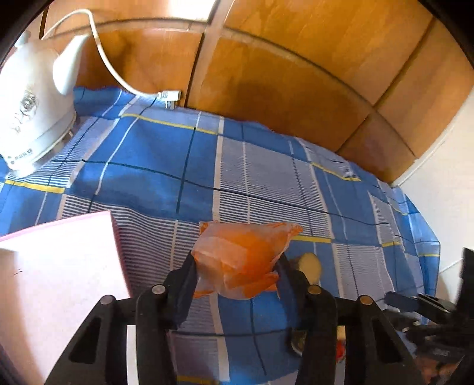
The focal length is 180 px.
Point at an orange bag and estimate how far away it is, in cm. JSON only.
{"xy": [236, 257], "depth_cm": 9.4}
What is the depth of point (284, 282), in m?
0.085
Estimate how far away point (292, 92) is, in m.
0.284
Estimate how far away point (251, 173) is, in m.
0.246
